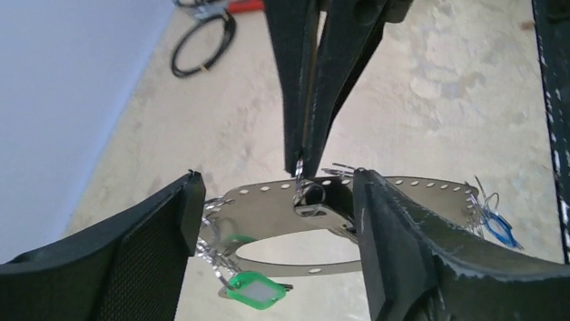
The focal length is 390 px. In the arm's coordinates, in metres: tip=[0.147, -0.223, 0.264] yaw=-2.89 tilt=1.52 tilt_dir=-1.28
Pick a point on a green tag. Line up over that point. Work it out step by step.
Green tag: pixel (257, 291)
Where the gripper would land: (329, 217)
Error right in the image ~ -0.066 m
Error up in the image ~ -0.015 m
Image right, in the arm's axes = (cos(yaw), sin(yaw)) = (cos(-2.89), sin(-2.89)) = (-0.969, -0.249)
Image up, in the arm's axes = (-sin(yaw), cos(yaw)) = (0.249, -0.969)
Move = error right * image right + error up * image up = -0.066 * (-0.969, -0.249) + (-0.015) * (0.249, -0.969) = (0.060, 0.031) m
Goal = tip + move = (0.147, -0.223) + (0.060, 0.031) = (0.207, -0.192) m
Length of the move = sqrt(0.060**2 + 0.031**2) = 0.068 m
Lined up before moving (within 0.02 m)? 0.068 >= 0.02, so no
